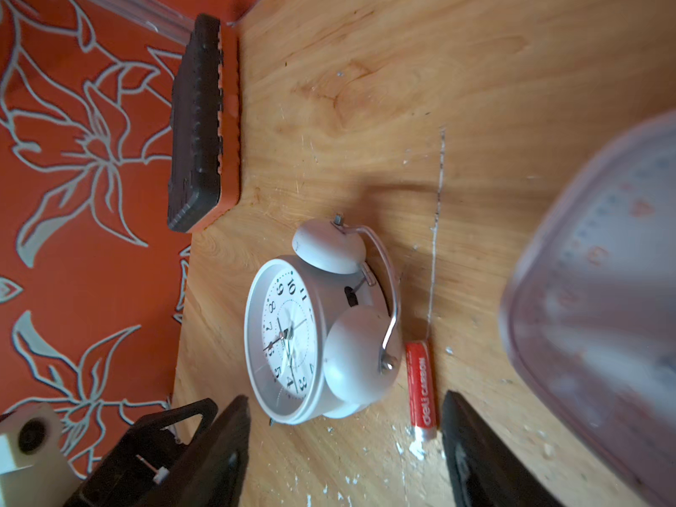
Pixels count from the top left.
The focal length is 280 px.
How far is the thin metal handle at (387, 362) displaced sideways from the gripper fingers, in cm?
Right 1.9 cm
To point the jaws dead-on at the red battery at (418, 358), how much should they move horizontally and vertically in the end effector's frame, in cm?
Right 3.7 cm / down 3.4 cm
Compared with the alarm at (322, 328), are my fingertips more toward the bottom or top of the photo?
Bottom
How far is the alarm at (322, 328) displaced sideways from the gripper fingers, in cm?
Left 1.6 cm
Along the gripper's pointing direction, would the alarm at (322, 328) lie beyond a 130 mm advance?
No
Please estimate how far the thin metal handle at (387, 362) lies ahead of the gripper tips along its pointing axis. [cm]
4.4 cm
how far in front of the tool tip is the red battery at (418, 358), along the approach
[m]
0.053 m
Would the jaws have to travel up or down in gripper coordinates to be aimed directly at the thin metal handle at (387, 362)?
Down
